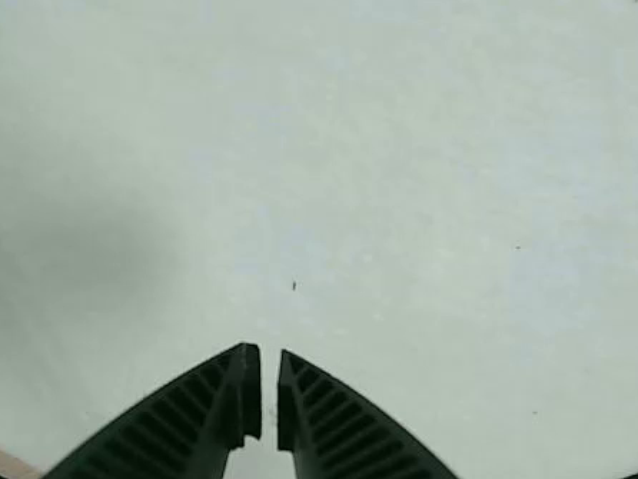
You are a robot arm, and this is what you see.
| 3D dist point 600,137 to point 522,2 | 3.9 cm |
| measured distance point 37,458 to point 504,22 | 17.0 cm |
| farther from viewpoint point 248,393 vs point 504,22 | point 504,22 |
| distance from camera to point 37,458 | 18.1 cm |
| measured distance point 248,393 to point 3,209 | 8.3 cm |
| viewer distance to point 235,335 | 17.4 cm |
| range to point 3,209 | 15.9 cm |
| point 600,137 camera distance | 16.5 cm |
